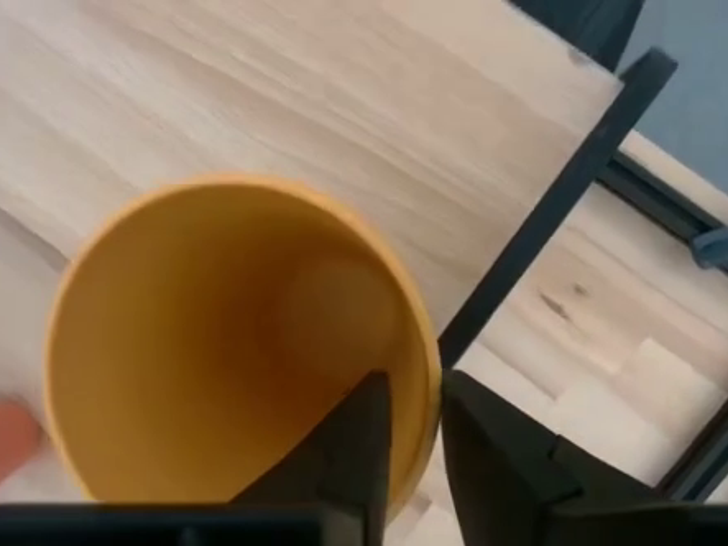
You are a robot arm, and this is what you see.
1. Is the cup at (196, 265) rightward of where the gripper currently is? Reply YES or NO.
NO
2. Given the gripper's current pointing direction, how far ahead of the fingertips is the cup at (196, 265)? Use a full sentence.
The fingertips would come level with the cup at (196, 265) after a forward move of 0.037 meters.
